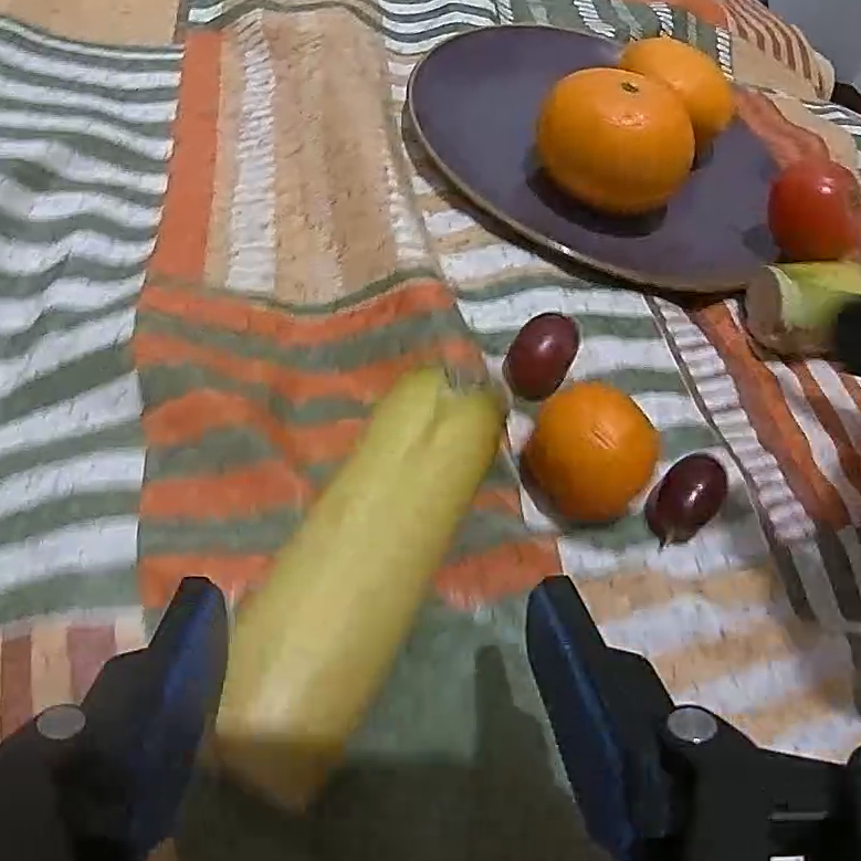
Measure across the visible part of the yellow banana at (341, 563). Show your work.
Actual size ≈ 3.1 cm
Edge pixels: (290, 538), (422, 604)
Size in pixels = sqrt((422 - 290)^2 + (604 - 538)^2) = 148 px
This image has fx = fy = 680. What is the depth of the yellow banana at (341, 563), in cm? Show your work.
Depth = focal length * actual size / size in pixels = 680 * 3.1 / 148 = 14.2 cm
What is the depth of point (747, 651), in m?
0.156
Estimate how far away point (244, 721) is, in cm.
11.6
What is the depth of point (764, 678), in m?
0.152
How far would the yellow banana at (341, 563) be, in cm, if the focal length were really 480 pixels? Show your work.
Depth = focal length * actual size / size in pixels = 480 * 3.1 / 148 = 10.1 cm
